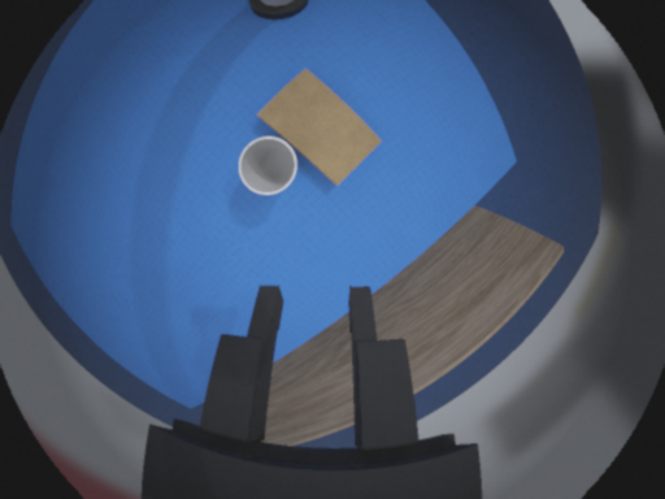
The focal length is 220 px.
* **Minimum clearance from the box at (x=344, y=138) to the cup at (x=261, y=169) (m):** 0.007 m
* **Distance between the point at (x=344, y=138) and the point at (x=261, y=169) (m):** 0.120 m
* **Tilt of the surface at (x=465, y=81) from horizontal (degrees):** 0 deg
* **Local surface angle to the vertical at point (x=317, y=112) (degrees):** 90 deg
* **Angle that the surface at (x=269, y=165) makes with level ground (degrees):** 1 deg
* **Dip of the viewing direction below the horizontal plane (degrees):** 64 deg
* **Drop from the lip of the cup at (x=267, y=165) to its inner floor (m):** 0.083 m
